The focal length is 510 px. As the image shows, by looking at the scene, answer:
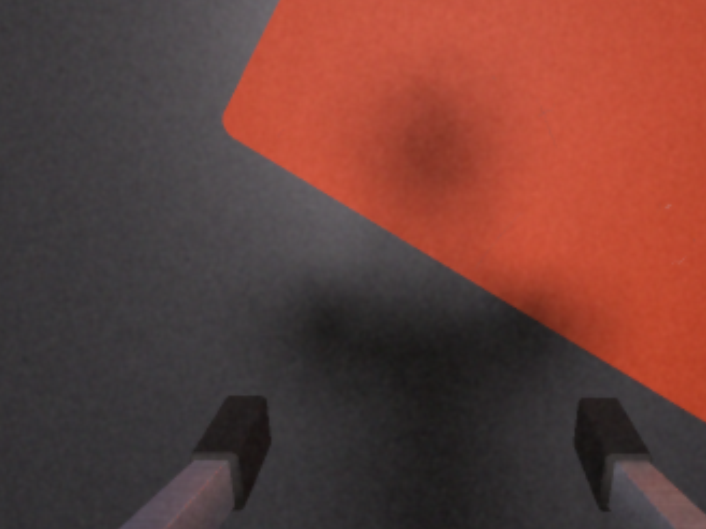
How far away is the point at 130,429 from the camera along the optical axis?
33.5cm

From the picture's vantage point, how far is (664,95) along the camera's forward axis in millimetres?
226

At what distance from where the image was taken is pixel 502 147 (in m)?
0.25

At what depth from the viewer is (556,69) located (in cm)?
23.1

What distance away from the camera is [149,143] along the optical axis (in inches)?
10.80

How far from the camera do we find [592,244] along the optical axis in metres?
0.26
